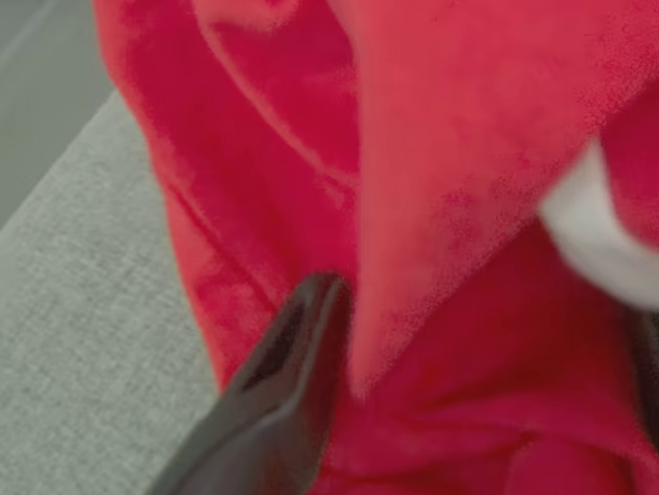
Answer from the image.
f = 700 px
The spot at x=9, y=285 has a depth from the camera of 16.2 cm.
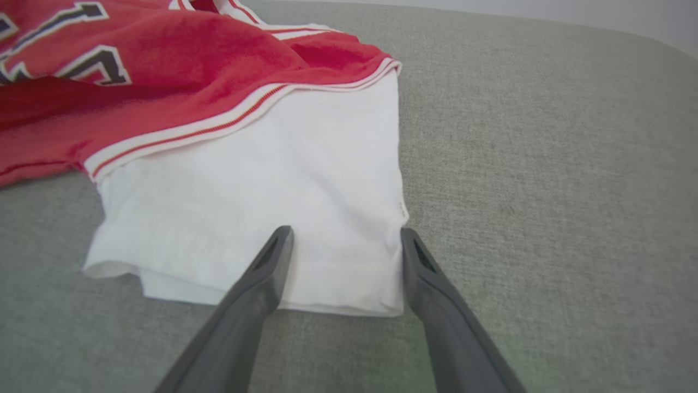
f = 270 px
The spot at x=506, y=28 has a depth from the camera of 24.6 cm.
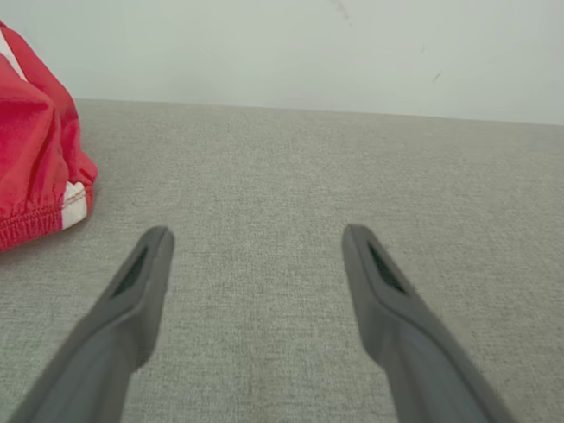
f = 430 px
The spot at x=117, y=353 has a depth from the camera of 7.2 cm.
